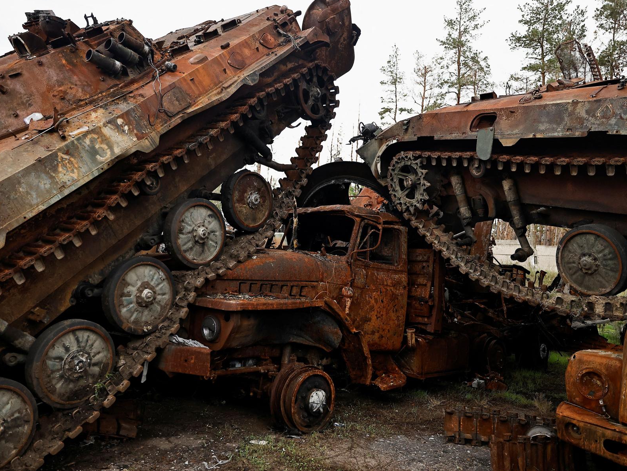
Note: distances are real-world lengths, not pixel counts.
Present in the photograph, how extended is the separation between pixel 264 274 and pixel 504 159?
3175 millimetres

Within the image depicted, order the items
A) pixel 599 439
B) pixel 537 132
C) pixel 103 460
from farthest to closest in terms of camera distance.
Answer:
pixel 537 132 → pixel 103 460 → pixel 599 439

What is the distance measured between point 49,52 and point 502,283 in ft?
19.4

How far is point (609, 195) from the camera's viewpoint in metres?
6.35

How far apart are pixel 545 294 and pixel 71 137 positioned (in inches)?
210

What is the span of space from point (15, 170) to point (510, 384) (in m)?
7.43

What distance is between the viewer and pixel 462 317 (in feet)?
30.1

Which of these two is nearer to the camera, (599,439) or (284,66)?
(599,439)

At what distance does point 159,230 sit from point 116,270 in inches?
35.9

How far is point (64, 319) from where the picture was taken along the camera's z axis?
19.5ft

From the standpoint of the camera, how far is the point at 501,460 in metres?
5.10

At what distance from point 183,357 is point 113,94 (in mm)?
2999

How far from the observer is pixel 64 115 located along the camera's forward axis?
577cm

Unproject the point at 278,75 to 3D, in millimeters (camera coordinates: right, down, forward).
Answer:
(-476, -2190, 7854)

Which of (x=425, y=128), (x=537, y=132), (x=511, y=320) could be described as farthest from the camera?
(x=511, y=320)

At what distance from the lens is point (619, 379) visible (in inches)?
188

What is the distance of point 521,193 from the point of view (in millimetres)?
7203

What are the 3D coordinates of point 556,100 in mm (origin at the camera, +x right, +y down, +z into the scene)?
(2753, -1531, 6463)

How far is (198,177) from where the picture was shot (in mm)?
6971

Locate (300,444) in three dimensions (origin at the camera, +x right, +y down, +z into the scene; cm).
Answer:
(-13, 215, 588)

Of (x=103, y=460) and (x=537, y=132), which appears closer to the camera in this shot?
(x=103, y=460)

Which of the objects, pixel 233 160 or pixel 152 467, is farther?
pixel 233 160

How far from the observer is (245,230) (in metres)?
7.16
